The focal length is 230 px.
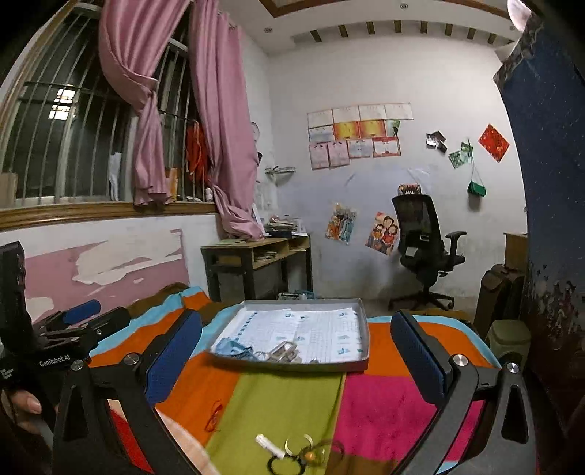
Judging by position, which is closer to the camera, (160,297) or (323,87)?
(160,297)

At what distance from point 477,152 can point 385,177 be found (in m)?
1.092

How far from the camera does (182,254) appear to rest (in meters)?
1.256

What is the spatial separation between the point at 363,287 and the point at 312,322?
182.0 cm

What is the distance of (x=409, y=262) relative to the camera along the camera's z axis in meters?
1.555

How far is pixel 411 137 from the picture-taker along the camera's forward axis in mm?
1834

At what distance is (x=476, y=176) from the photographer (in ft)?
5.283

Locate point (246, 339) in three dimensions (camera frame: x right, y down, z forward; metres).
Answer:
(-0.116, 0.223, 0.497)

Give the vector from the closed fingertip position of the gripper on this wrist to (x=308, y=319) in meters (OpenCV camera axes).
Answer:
(0.035, 0.155, 0.438)

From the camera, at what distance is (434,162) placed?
1.787 meters

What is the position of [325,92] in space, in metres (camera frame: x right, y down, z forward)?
(0.350, -1.746, 2.087)

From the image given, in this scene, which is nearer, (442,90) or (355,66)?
(442,90)

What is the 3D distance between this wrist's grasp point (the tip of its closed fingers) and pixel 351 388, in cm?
32.6

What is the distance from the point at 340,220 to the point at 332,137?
89.6cm

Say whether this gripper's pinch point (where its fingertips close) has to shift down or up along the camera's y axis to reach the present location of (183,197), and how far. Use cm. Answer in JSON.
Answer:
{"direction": "up", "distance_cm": 35.7}

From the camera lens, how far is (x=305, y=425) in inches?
11.67

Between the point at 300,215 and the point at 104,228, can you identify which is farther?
the point at 300,215

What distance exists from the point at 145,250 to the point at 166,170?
48.3 centimetres

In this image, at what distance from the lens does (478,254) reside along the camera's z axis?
5.597 feet

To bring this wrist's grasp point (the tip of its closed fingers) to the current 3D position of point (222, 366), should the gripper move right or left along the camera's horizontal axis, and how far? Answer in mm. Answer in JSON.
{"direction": "left", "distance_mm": 162}

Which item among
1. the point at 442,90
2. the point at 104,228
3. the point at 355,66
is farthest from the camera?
the point at 355,66

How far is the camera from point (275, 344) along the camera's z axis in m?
0.479

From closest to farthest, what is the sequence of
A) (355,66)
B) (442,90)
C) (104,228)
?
(104,228)
(442,90)
(355,66)

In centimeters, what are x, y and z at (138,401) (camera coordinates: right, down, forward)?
(-4.8, 4.8, 4.4)

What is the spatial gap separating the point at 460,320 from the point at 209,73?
2.013 meters

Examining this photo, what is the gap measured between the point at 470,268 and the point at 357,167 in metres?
1.567
